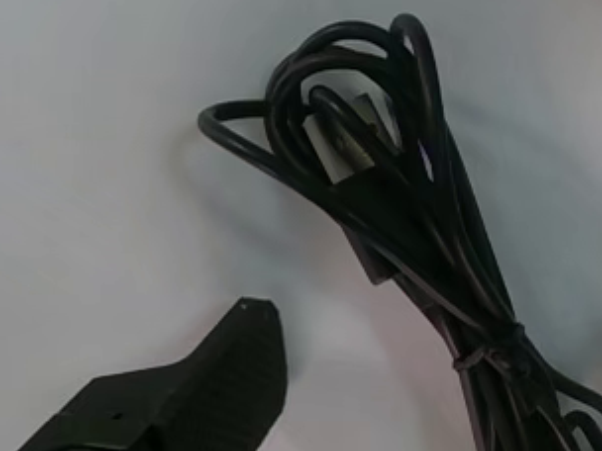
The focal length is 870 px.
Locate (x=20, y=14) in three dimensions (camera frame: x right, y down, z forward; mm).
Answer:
(-51, -39, 173)

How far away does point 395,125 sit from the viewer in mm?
167

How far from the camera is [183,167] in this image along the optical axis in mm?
173

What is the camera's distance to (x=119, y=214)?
17.2 cm

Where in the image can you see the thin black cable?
(442, 246)

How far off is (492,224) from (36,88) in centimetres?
9.1

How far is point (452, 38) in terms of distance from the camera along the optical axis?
179 mm

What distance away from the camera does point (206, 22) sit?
176 millimetres

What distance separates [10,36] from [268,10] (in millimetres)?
47

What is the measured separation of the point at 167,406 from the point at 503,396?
6.7 centimetres

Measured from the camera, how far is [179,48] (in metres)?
0.17

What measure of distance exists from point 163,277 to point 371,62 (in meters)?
0.06

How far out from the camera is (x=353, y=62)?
163 millimetres

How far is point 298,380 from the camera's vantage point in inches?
6.75

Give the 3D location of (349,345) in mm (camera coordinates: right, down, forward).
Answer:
(10, 24, 173)
